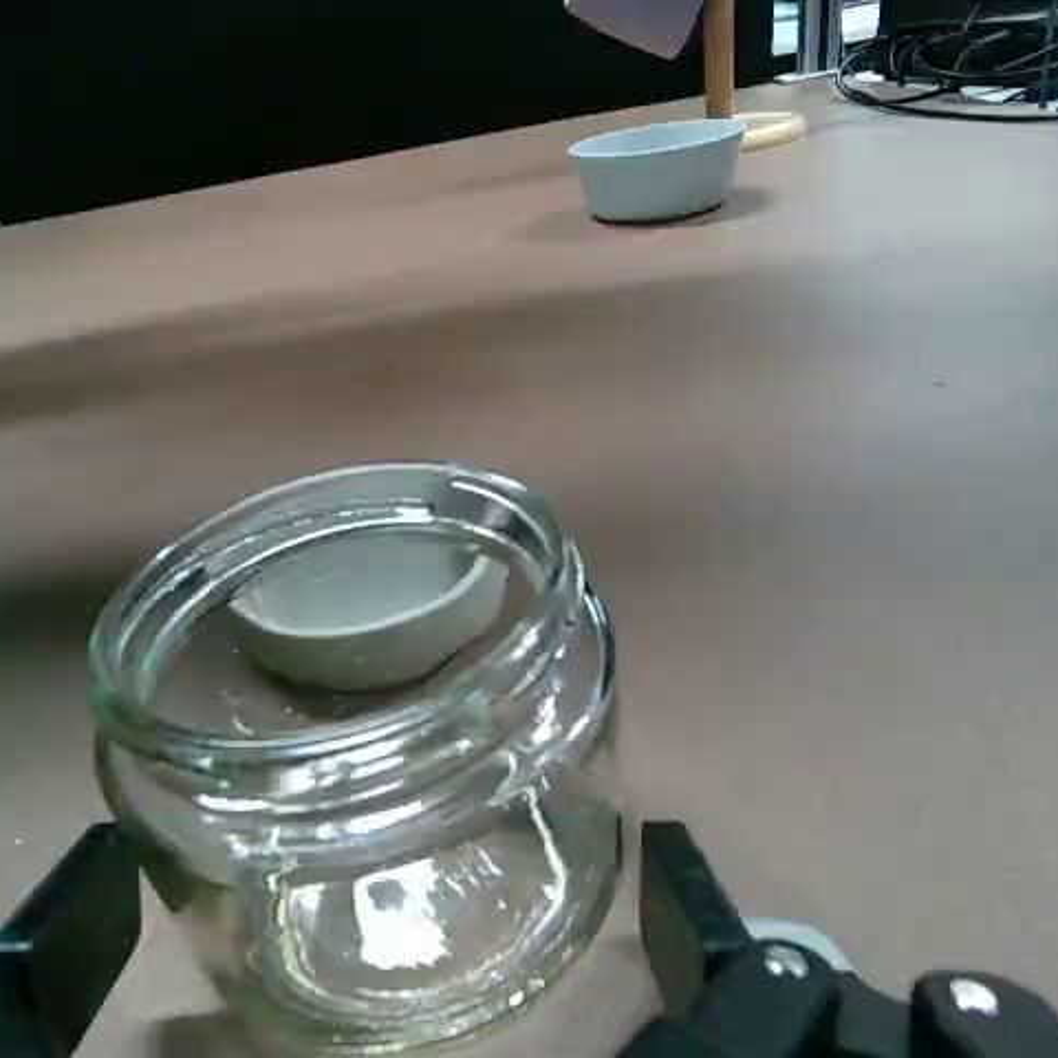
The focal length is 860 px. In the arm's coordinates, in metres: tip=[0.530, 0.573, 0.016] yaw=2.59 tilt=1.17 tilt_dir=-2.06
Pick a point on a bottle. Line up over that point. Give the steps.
Bottle: pixel (358, 763)
Going straight down, the gripper lands at: (411, 890)
Gap right in the picture ~ 0.004 m
Gap up in the picture ~ -0.025 m (measured in the arm's xy plane; from this camera angle, the point appears above the landing spot)
Picture right, in the arm's axes = (cos(yaw), sin(yaw)) = (cos(2.59), sin(2.59)) = (-0.852, 0.524)
Picture up, in the arm's axes = (-sin(yaw), cos(yaw)) = (-0.524, -0.852)
Move = gap right * picture right + gap up * picture up = 0.004 * (-0.852, 0.524) + (-0.025) * (-0.524, -0.852) = (0.010, 0.023) m
Target = tip + move = (0.530, 0.573) + (0.010, 0.023) = (0.540, 0.596) m
Length of the move = sqrt(0.010**2 + 0.023**2) = 0.025 m
Lined up already (within 0.02 m)? 0.025 >= 0.02, so no
